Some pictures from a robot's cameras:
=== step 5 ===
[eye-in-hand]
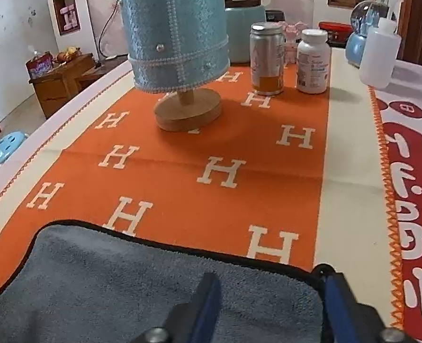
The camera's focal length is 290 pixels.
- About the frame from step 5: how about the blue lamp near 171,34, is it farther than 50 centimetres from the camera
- No.
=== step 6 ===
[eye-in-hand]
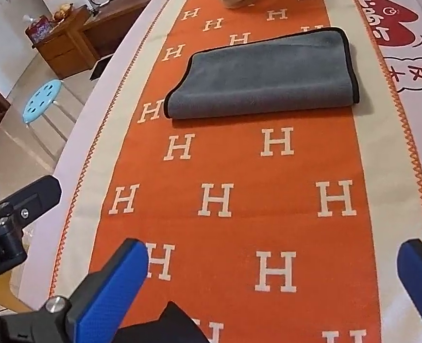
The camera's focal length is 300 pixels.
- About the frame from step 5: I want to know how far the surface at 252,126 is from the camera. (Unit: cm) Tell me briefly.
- Around 37.9 centimetres.
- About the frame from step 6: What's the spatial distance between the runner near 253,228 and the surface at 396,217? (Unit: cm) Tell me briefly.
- About 16.5 centimetres.
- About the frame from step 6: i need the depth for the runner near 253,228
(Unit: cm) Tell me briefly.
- Estimated at 33.9 centimetres.
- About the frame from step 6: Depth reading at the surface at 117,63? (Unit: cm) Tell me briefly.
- 68.6 centimetres or so.
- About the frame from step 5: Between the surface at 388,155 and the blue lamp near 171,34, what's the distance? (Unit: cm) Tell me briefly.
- About 28.9 centimetres apart.
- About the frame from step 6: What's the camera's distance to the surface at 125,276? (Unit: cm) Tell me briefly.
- Somewhere near 10.6 centimetres.
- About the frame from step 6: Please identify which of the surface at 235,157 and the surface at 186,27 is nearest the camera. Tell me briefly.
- It's the surface at 235,157.
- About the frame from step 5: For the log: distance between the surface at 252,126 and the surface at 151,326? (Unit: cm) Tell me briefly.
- Estimated: 27.6 centimetres.
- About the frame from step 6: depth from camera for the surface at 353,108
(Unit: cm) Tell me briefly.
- The camera is 37.3 centimetres from the surface at 353,108.
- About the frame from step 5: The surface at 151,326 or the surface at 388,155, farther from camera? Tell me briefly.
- The more distant is the surface at 388,155.
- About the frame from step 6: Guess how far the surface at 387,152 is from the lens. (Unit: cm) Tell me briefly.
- That's 32.1 centimetres.
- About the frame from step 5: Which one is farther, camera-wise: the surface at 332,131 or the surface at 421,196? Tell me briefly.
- The surface at 332,131, by depth.
